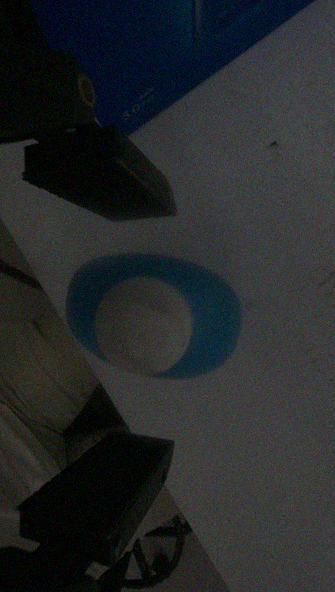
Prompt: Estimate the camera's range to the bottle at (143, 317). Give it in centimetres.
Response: 9.1 centimetres or so.

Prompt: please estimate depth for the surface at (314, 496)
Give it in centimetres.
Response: 27.4 centimetres or so.

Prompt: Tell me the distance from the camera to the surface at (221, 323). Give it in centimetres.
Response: Roughly 11.9 centimetres from the viewpoint.

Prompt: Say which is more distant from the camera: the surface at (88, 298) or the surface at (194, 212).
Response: Farther: the surface at (194, 212)

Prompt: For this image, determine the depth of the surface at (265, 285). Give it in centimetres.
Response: Looks like 27.4 centimetres.

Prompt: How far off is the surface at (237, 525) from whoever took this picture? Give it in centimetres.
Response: 28.6 centimetres.

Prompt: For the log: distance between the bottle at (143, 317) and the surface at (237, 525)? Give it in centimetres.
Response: Estimated: 29.8 centimetres.

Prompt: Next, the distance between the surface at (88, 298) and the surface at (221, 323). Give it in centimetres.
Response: Straight line: 5.3 centimetres.

